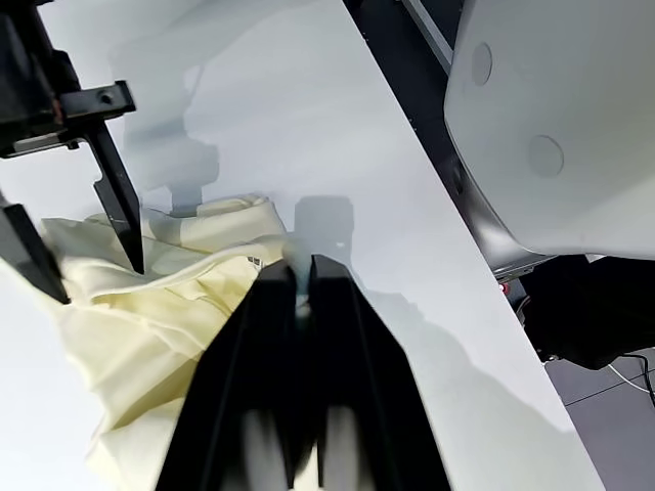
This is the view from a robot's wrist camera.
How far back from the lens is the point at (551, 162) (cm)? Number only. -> 15.8
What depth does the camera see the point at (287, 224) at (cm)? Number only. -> 25.1
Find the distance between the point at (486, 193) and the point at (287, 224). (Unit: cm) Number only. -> 14.8
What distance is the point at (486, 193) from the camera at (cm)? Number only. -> 21.2
